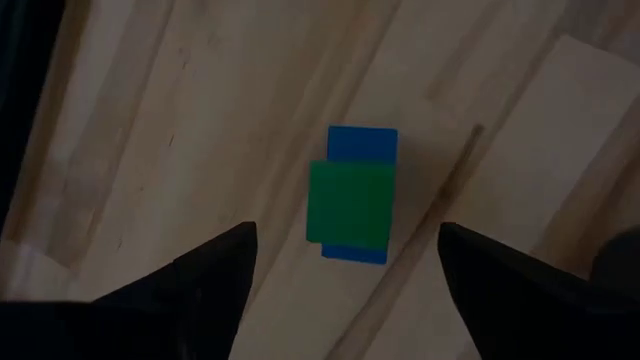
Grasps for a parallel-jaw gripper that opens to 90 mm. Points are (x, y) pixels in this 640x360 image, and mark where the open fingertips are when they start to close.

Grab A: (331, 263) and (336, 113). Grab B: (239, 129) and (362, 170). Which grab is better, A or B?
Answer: A

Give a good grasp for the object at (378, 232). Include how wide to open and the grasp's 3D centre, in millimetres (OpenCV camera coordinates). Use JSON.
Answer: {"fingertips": [[298, 189], [416, 197]], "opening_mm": 53, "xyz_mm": [15, 4, 146]}

